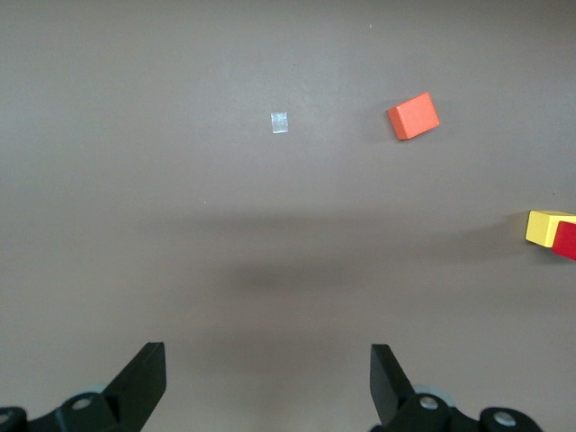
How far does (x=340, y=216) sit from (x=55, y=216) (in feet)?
1.526

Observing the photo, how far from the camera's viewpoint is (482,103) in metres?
0.533

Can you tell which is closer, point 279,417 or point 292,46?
point 292,46

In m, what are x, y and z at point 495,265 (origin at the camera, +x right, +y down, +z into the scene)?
(0.344, 0.076, 0.582)

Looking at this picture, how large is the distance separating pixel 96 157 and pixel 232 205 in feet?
0.743

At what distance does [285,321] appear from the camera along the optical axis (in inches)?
23.64

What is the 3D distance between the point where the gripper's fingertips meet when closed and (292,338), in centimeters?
46.5

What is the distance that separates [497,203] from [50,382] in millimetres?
833

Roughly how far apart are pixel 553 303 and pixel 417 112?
1.371ft

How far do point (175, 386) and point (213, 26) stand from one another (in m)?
0.604

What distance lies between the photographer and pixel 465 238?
57.4cm

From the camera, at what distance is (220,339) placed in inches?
23.90

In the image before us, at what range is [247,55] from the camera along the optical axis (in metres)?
0.519

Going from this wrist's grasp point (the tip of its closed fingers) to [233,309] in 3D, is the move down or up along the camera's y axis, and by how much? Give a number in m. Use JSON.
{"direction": "down", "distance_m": 0.090}

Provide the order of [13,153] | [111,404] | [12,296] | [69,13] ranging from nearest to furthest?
[111,404], [69,13], [13,153], [12,296]

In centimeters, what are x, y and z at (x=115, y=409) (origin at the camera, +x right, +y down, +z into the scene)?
(-5.7, 6.2, 11.3)

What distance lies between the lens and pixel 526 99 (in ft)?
1.744

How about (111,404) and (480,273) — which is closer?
(111,404)

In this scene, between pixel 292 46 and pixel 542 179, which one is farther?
pixel 542 179

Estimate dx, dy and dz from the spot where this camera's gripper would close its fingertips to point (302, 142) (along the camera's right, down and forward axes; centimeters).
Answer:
(2.9, -18.3, 37.9)

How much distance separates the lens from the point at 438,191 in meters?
0.559

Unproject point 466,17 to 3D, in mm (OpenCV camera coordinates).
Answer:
(259, -299, 510)

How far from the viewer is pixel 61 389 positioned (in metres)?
0.625

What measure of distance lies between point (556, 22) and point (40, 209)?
2.770 feet

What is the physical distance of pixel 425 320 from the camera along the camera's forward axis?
1.970ft

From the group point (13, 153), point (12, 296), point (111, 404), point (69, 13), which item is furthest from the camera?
point (12, 296)

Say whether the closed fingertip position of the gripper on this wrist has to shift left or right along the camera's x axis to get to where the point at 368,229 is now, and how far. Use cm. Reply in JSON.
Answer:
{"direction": "right", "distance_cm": 13.7}
